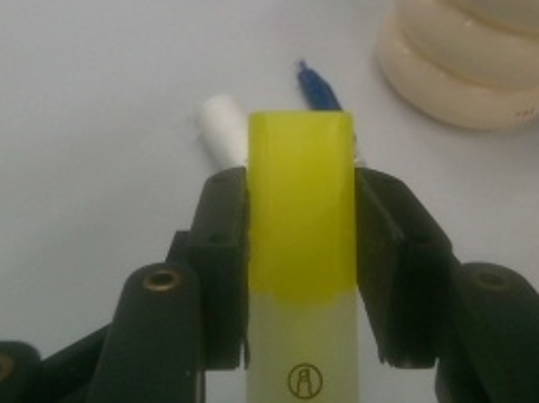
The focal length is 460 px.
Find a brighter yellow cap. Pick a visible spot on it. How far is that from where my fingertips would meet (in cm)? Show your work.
Where the fingertips would meet: at (298, 204), depth ~ 11.2 cm
Brighter yellow cap: at (302, 268), depth ~ 8.3 cm
Ahead = object depth - fingertip depth = 8.3 - 11.2 = -2.9 cm
Right of the fingertips ~ -0.2 cm
Down from the fingertips ~ 1.0 cm
Straight-line distance = sqrt(ahead**2 + right**2 + down**2) = sqrt((-2.9)**2 + (-0.2)**2 + 1.0**2) = 3.1 cm
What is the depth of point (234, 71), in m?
0.262
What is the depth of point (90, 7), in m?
0.282
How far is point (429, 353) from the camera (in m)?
0.075
